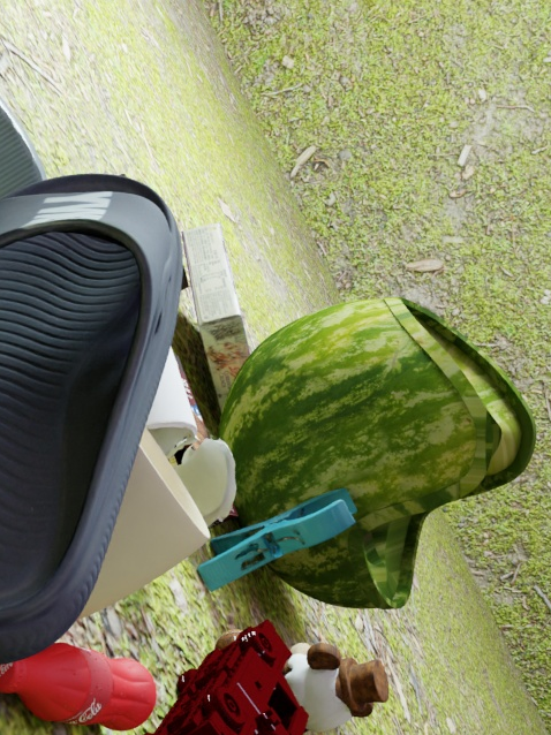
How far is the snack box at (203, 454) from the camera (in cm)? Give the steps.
Edges: (183, 375), (212, 525)
True size ≈ 11.9 cm
Apparent size = sqrt((212 - 183)^2 + (525 - 375)^2) = 153 px
Focal length ≈ 1060 px
Distance from the camera = focal length * true size / apparent size = 1060 * 11.9 / 153 = 82.4 cm
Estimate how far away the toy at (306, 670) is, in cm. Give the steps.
Edges: (216, 642), (386, 701)
True size ≈ 12.1 cm
Apparent size = sqrt((386 - 216)^2 + (701 - 642)^2) = 180 px
Distance from the camera = focal length * true size / apparent size = 1060 * 12.1 / 180 = 71.3 cm
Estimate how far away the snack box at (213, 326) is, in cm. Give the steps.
Edges: (184, 230), (226, 398)
True size ≈ 16.7 cm
Apparent size = sqrt((226 - 184)^2 + (398 - 230)^2) = 173 px
Distance from the camera = focal length * true size / apparent size = 1060 * 16.7 / 173 = 102.3 cm
